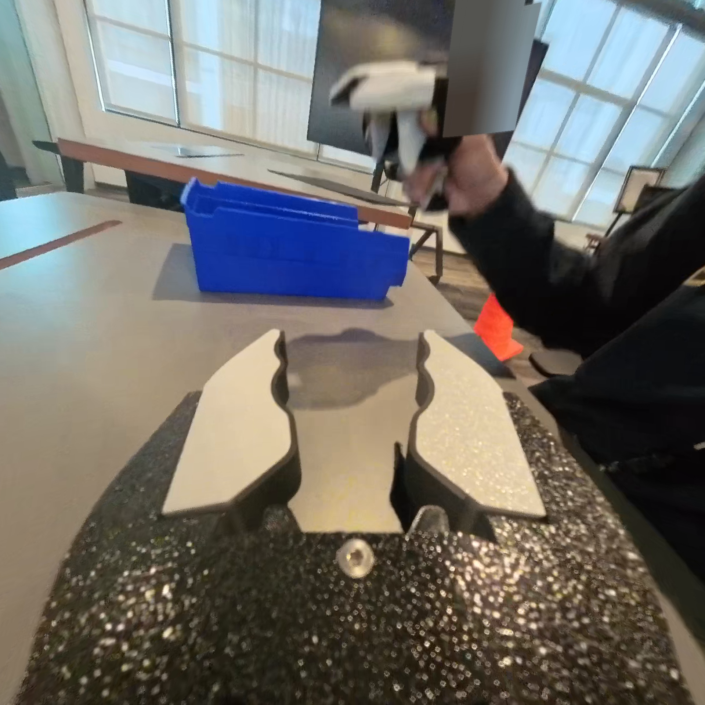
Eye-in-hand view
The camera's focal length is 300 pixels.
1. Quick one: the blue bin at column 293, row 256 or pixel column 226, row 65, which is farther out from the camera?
Pixel column 226, row 65.
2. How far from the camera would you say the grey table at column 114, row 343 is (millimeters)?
260 mm.
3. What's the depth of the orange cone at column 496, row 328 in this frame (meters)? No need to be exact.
1.73 m.
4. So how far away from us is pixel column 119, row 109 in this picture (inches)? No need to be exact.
119 in.
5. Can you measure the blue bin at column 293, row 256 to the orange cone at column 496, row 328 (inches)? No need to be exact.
64 in.
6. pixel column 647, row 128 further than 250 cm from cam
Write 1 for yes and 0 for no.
1
